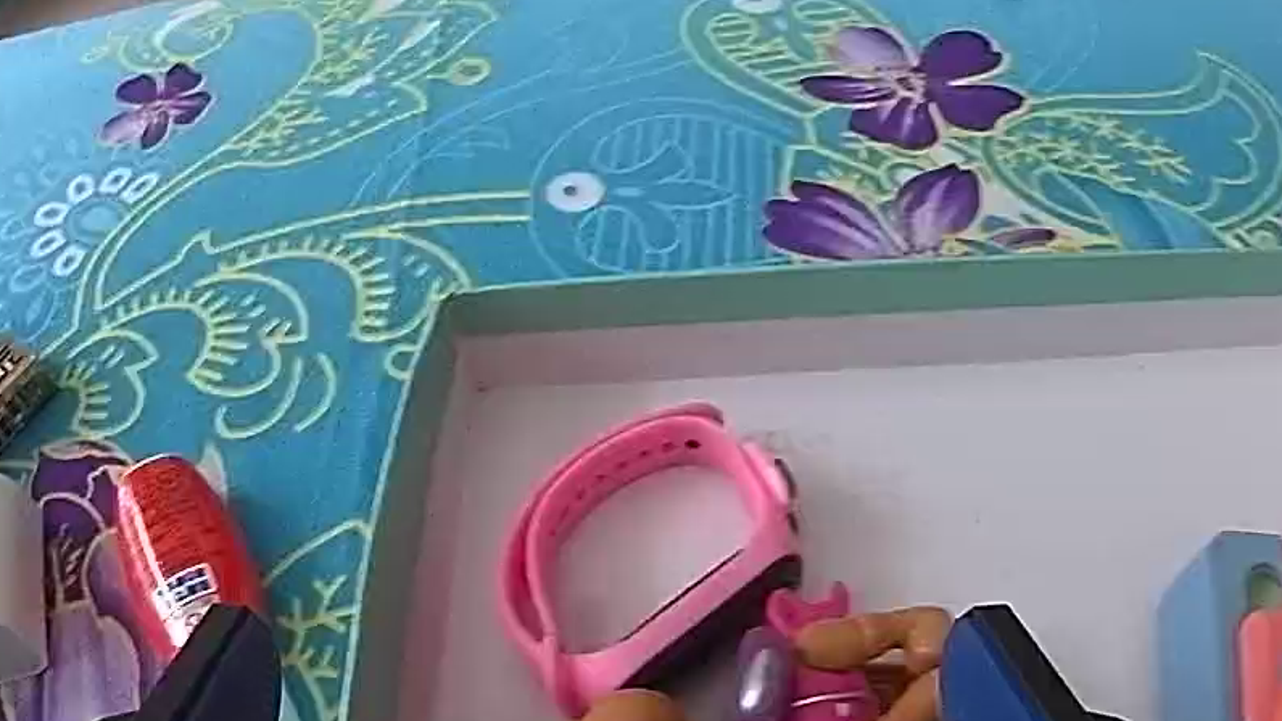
I'm curious how wide the pink watch is.
5.9 centimeters
The pink watch or the shallow white box at (x=988, y=428): which one is farther away from the camera?
the shallow white box
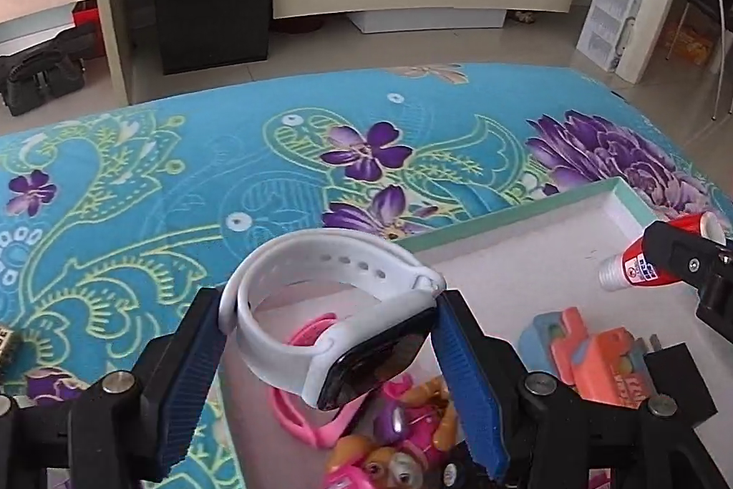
I'm curious how wide the white smartwatch is.
5.4 centimeters
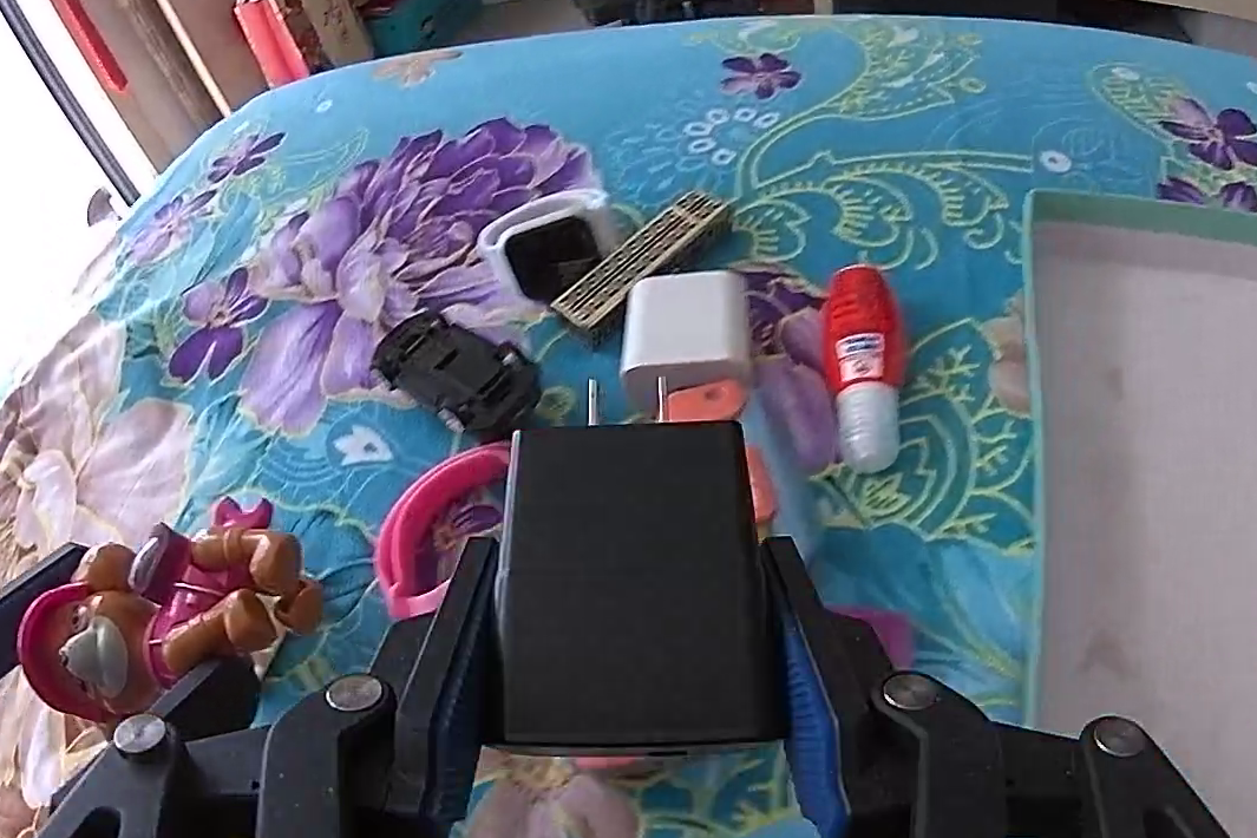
I'm curious how wide the black plug adapter is.
3.7 centimeters
